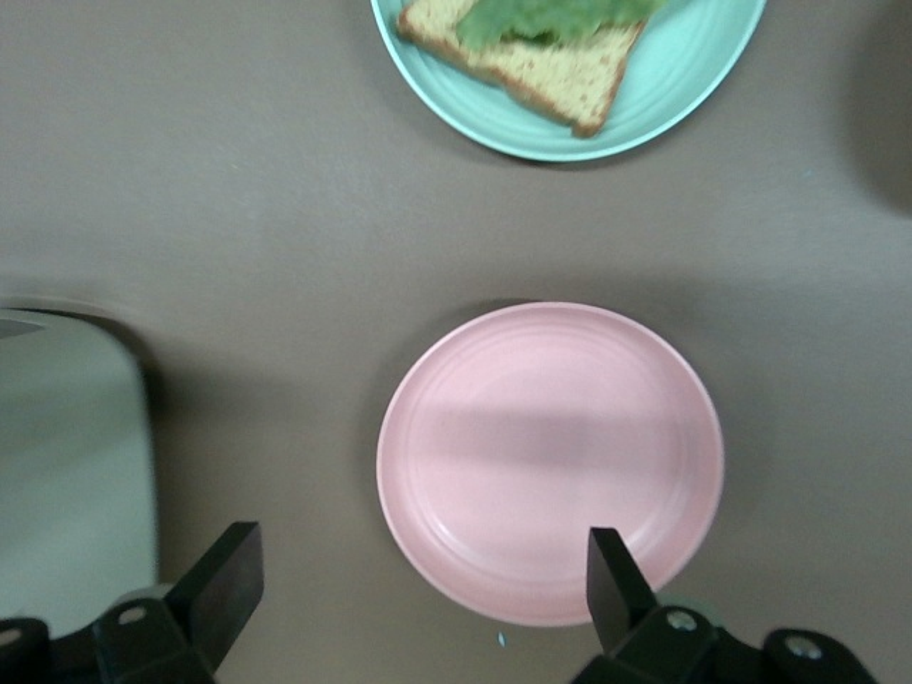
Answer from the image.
Is the pink plate near (x=552, y=421) found to the left or right of the blue plate near (x=691, y=43) in this wrist-cam image?
left

Would the fingertips overshoot the pink plate near (x=552, y=421) if the gripper advanced 39cm?
Yes

To land on the blue plate near (x=691, y=43), should the pink plate near (x=552, y=421) move up or down on screen?
up

